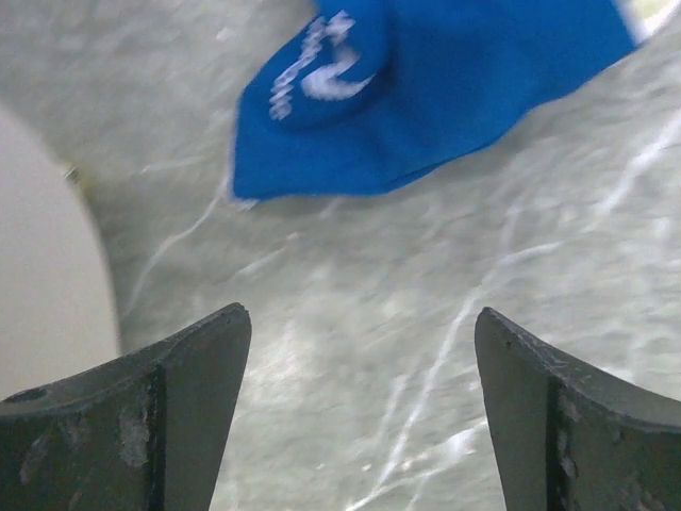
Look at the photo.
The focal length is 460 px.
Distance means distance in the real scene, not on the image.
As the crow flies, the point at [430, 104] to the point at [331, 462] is 6.8 inches.
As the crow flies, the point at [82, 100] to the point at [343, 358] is 6.3 inches.
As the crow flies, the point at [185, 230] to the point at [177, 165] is 1.1 inches.
